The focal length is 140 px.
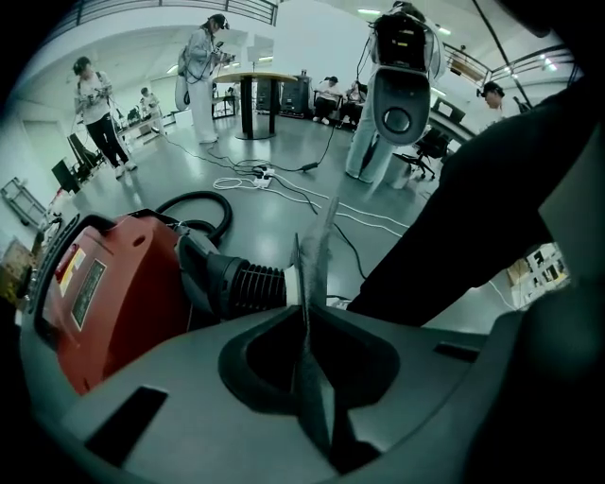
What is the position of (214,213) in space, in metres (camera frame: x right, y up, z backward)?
(-0.479, 0.138, -0.687)

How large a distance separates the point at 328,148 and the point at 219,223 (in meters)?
1.571

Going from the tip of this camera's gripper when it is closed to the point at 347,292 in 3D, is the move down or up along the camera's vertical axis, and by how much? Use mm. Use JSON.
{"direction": "down", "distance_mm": 155}

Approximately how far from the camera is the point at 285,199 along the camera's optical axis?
81.9 cm

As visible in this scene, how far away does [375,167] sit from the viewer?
1054 millimetres

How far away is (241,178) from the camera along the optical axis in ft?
3.011

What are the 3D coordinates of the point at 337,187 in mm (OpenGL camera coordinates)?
(251, 375, -996)

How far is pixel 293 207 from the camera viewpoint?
78.7cm

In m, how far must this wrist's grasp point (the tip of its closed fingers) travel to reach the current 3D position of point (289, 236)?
0.554

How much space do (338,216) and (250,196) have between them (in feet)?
1.758

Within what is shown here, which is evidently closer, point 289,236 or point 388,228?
point 289,236

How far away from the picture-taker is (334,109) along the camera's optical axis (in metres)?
2.801

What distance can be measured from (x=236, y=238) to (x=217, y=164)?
34.03 inches

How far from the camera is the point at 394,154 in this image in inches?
41.38

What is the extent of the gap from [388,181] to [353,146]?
18.31 inches

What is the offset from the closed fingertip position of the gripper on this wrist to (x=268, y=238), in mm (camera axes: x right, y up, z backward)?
(-165, 54, -523)

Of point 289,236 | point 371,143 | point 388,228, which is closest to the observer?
point 289,236

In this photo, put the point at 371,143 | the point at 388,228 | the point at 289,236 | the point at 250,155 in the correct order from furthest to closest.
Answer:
the point at 250,155 > the point at 371,143 > the point at 388,228 > the point at 289,236

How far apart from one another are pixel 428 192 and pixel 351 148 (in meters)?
1.163

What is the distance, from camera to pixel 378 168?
1060 mm

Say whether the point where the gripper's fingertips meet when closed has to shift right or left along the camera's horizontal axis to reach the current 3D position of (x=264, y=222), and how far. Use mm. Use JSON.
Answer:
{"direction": "left", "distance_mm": 203}

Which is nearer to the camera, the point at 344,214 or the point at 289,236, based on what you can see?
the point at 289,236

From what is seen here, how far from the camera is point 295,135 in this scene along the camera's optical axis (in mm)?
1807

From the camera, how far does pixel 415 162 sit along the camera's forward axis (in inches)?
72.96

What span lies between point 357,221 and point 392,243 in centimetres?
23.3

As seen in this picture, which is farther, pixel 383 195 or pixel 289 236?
pixel 383 195

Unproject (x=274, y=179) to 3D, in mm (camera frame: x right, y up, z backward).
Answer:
(-204, 420, -949)
